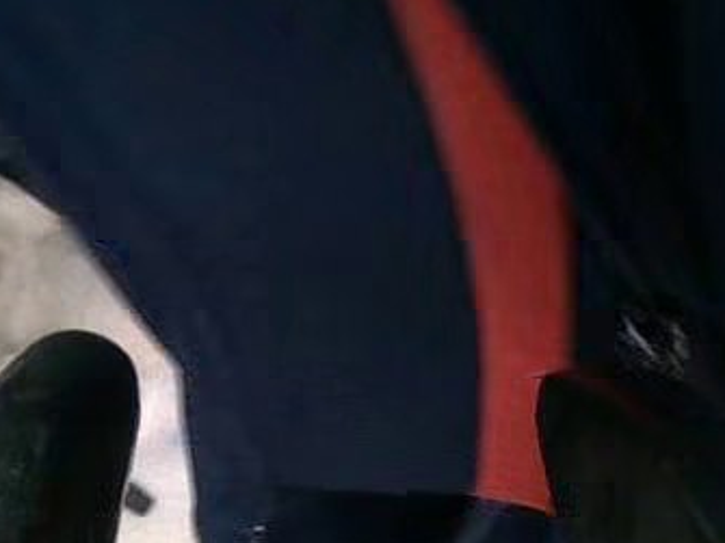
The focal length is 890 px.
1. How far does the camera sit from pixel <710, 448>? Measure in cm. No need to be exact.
Approx. 7 centimetres
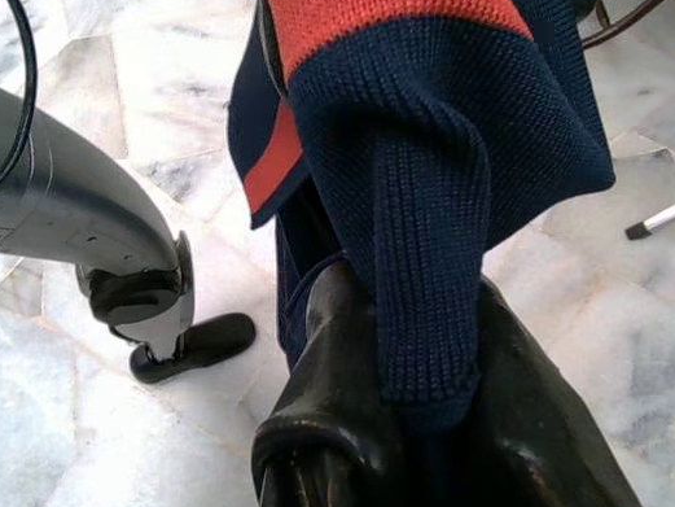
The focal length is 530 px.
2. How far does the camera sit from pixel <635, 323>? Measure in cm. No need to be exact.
Approx. 84 centimetres
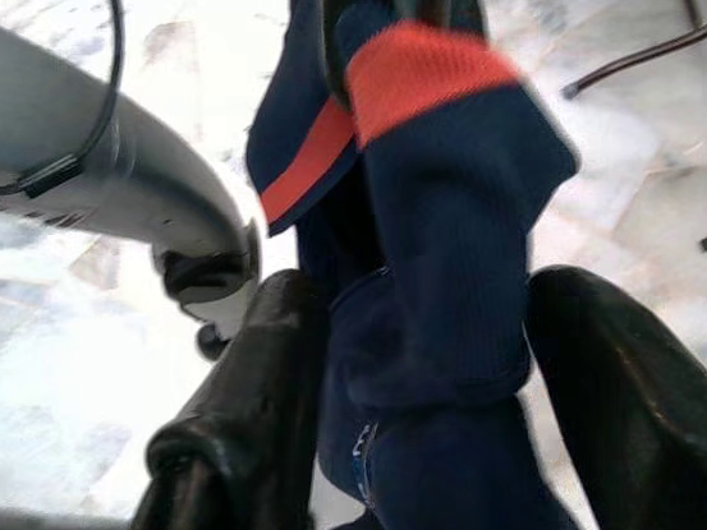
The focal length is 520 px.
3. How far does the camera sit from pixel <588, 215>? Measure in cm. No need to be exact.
Approx. 89 centimetres
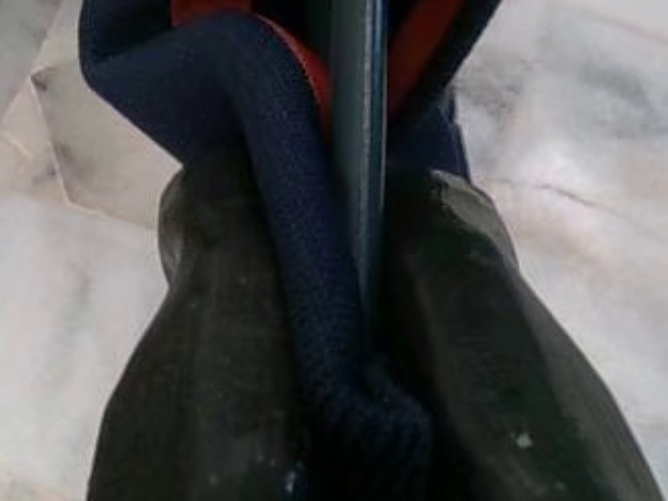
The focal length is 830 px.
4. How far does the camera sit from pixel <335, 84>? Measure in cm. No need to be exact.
Approx. 7 centimetres
